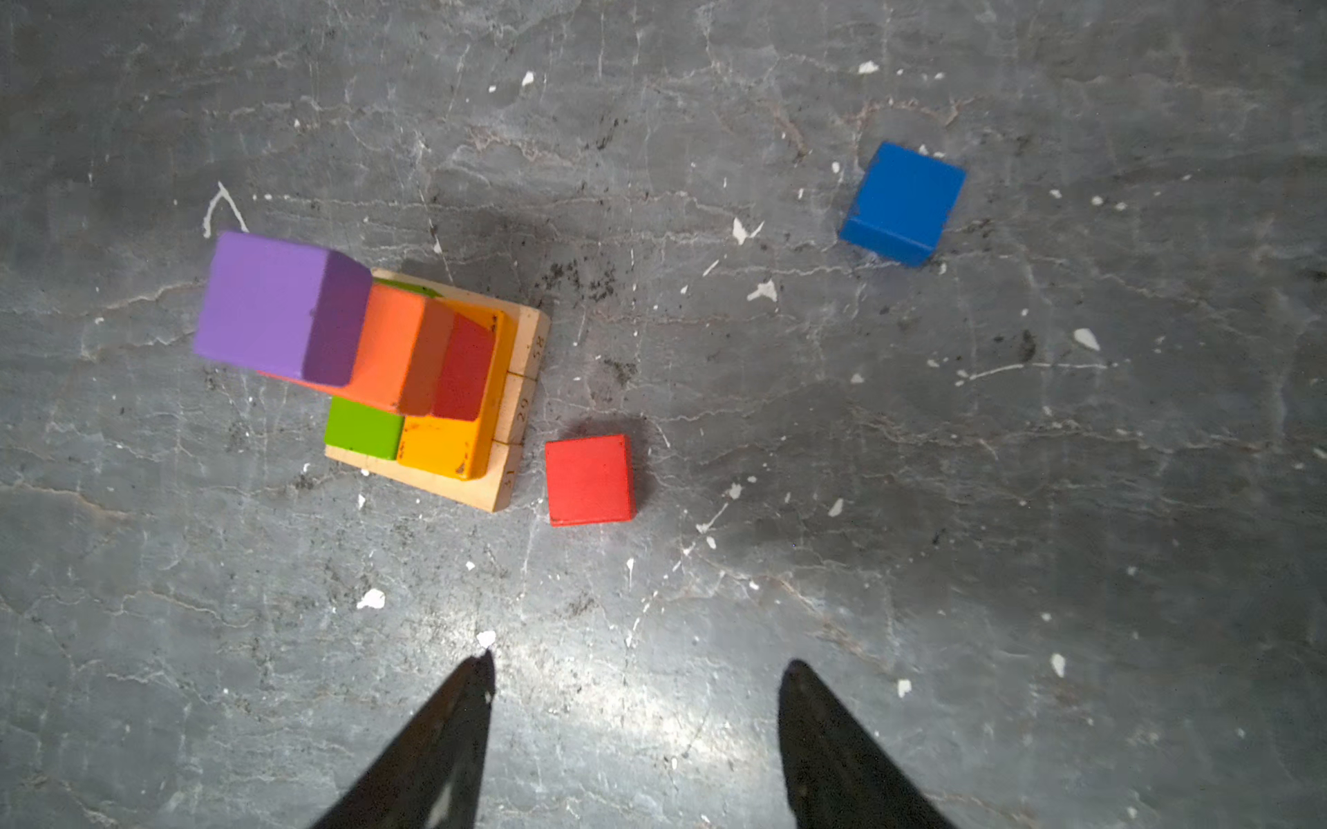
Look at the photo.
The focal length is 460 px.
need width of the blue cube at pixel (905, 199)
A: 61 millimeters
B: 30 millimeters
B
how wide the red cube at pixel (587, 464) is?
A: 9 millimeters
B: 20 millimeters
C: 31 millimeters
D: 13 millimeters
C
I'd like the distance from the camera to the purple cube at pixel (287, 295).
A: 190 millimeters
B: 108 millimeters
B
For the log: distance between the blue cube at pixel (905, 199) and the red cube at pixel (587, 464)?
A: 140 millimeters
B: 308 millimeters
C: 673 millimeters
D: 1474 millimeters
A
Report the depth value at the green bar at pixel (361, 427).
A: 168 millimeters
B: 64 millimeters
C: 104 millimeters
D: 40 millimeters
A
